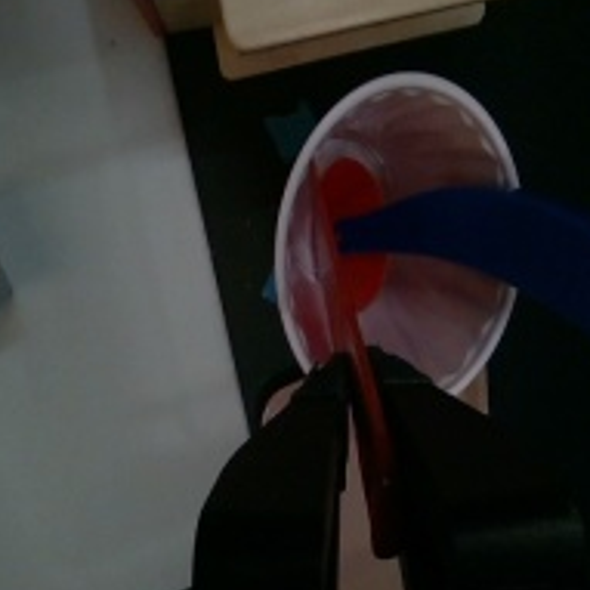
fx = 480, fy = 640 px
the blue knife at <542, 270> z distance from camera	0.17 m
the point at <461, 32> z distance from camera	0.29 m
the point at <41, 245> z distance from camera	0.27 m
